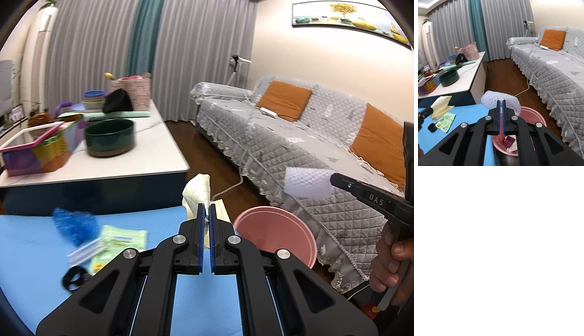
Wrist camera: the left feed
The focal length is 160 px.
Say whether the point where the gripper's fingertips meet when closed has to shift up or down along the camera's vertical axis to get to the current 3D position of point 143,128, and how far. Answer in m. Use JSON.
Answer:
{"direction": "up", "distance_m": 0.178}

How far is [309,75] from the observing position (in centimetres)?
112.6

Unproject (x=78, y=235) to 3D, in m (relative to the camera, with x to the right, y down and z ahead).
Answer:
(-0.248, 0.130, 0.211)

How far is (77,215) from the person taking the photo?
0.231 metres

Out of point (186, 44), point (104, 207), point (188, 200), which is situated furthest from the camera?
point (186, 44)

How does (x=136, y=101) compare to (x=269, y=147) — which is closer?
(x=136, y=101)

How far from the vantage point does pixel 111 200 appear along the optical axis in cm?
28.5

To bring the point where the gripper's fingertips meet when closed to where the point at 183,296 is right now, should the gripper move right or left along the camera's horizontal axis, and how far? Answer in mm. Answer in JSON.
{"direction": "left", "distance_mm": 37}

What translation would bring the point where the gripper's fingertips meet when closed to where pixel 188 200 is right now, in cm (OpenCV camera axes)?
(-1.8, -0.4, 2.0)

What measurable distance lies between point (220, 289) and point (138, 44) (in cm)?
221.2

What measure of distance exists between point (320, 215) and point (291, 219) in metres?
0.218

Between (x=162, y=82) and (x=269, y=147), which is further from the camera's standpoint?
(x=162, y=82)

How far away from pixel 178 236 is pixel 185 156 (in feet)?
4.065

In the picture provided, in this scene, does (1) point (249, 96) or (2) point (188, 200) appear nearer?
(2) point (188, 200)

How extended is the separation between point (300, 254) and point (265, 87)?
5.733 ft

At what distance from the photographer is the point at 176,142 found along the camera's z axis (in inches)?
60.07

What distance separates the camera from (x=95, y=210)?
27.9 centimetres

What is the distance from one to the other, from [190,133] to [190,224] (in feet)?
5.766

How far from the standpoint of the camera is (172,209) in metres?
0.352

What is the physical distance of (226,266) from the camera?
0.212 ft

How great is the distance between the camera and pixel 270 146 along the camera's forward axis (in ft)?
2.522

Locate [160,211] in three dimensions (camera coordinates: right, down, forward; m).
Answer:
(-0.105, 0.097, 0.339)

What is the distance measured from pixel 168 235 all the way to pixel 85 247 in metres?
0.174

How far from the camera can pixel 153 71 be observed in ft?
5.348

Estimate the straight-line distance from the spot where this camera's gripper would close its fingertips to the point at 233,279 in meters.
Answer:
0.190

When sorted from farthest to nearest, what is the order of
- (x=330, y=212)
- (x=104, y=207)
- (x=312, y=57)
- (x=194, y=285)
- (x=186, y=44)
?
(x=186, y=44)
(x=312, y=57)
(x=330, y=212)
(x=104, y=207)
(x=194, y=285)

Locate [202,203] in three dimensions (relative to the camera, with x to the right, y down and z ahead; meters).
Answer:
(-0.004, 0.028, 0.126)
